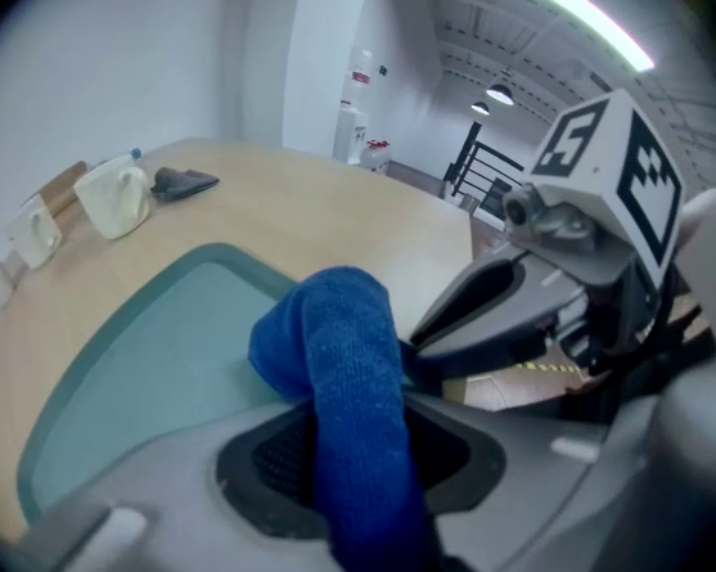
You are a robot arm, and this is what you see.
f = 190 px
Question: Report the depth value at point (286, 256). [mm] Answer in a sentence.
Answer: In this image, the depth of point (286, 256) is roughly 184 mm.

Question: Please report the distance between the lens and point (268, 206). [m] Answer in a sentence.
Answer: The estimated depth of point (268, 206) from the camera is 0.236 m.

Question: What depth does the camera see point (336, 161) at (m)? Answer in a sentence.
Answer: Point (336, 161) lies at roughly 0.413 m from the camera.

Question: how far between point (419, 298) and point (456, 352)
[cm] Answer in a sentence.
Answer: The straight-line distance between point (419, 298) and point (456, 352) is 9.4 cm.

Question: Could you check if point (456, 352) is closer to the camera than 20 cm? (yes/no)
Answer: Yes.

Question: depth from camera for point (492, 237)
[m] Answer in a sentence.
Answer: The z-distance from the camera to point (492, 237) is 2.250 m.

